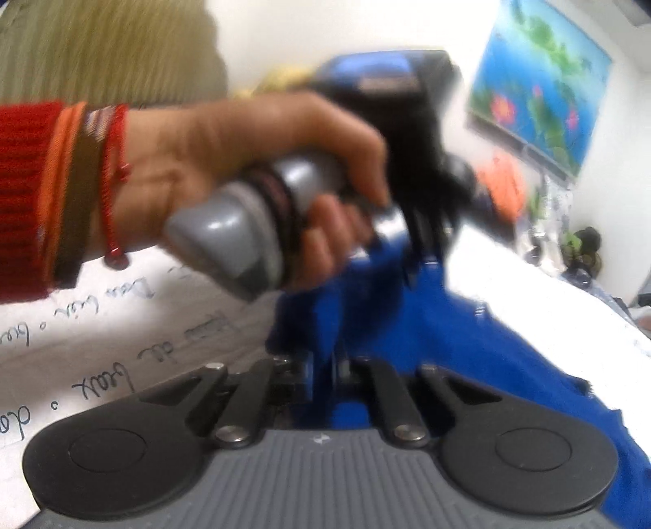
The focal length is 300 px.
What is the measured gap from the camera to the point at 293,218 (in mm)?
118

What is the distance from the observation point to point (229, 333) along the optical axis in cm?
18.5

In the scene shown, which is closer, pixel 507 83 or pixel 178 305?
pixel 178 305

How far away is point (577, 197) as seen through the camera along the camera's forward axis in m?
1.891

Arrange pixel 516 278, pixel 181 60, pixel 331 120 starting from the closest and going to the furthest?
1. pixel 331 120
2. pixel 516 278
3. pixel 181 60

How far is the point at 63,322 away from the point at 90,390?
59 mm

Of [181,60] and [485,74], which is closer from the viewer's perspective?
[181,60]

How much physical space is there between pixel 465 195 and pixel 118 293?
23.6 cm

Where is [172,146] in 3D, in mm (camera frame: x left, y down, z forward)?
(60, -51, 104)

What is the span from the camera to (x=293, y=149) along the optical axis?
122 mm

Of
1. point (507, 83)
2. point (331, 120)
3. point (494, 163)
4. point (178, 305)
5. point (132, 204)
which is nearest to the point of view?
point (132, 204)

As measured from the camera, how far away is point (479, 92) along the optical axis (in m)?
1.703

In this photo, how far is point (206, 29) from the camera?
1.159 metres

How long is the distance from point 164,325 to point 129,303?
0.034 m

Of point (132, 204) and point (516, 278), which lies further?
point (516, 278)

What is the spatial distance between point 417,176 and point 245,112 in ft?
0.329

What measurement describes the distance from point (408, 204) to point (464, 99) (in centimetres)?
221.2

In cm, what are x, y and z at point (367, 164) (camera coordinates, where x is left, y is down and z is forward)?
(-2.0, -4.8, 12.9)

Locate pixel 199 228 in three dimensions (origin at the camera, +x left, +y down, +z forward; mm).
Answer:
(40, -15, 93)

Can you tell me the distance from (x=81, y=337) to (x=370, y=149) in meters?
0.191

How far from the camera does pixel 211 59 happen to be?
54.43 inches

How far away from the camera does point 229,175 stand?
0.383 ft

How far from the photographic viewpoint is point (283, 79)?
819mm
